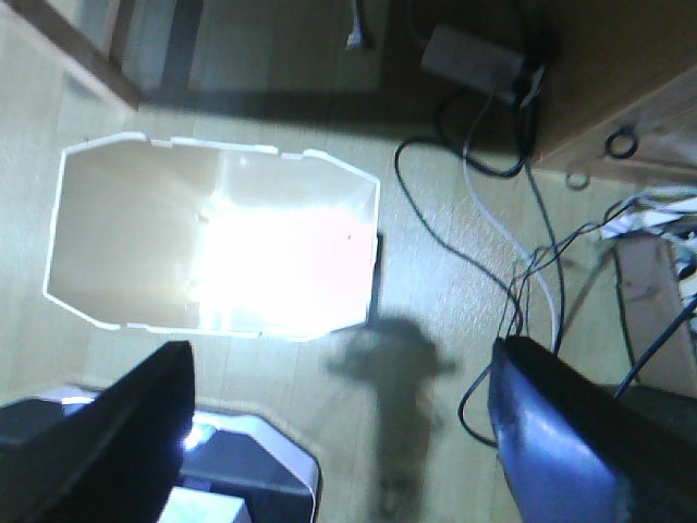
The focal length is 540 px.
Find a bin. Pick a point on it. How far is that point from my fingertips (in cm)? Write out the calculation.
Where the fingertips would meet: pixel (349, 378), depth ≈ 12.0 cm
Bin: pixel (132, 218), depth ≈ 72.5 cm
Ahead = object depth − fingertip depth = 72.5 − 12.0 = 60.5 cm
Right of the fingertips ≈ -29.1 cm
Down from the fingertips ≈ -6.4 cm
Straight-line distance = √(ahead² + right² + down²) = √(60.5² + (-29.1)² + (-6.4)²) = 67.4 cm
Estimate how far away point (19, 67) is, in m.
1.004
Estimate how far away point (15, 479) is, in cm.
6.6
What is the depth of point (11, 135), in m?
0.989
